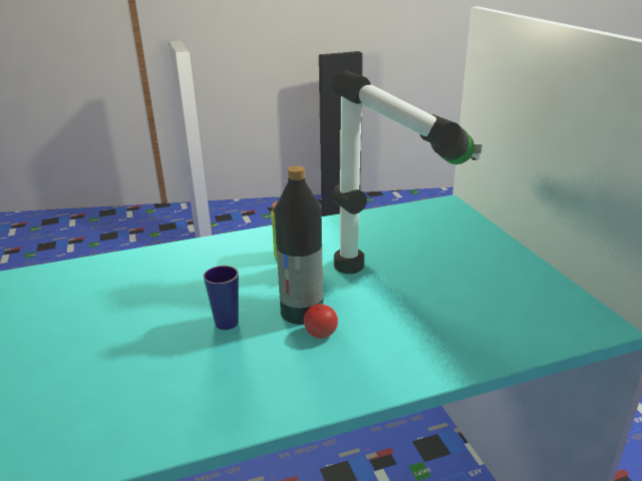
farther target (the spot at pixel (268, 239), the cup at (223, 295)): The spot at pixel (268, 239)
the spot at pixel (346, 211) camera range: 124.5 cm
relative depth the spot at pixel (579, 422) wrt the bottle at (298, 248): 26.3 cm
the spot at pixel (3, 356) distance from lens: 107.5 cm
